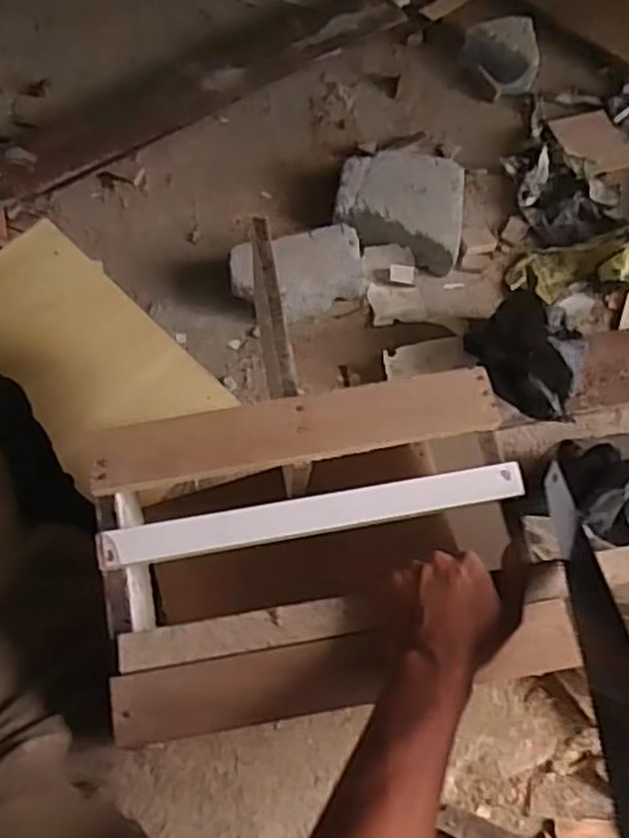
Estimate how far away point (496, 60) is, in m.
1.266
